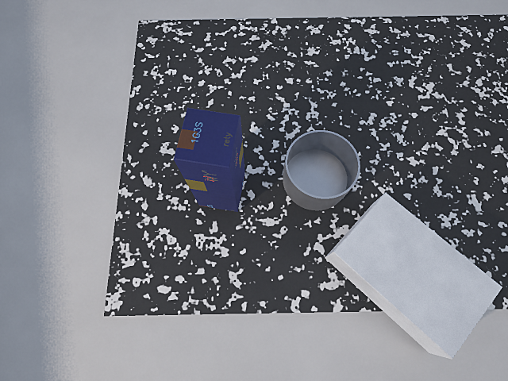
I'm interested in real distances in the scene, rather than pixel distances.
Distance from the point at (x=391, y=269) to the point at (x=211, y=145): 19 cm
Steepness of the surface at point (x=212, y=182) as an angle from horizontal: 90 deg
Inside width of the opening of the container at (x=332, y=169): 7 cm
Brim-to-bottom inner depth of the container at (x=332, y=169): 4 cm
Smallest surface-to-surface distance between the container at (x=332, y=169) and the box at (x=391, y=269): 3 cm
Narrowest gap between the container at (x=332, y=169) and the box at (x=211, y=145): 4 cm
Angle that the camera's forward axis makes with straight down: 19 deg
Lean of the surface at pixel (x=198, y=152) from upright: 90 deg
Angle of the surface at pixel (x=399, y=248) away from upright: 90 deg
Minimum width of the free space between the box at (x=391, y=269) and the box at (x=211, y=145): 10 cm
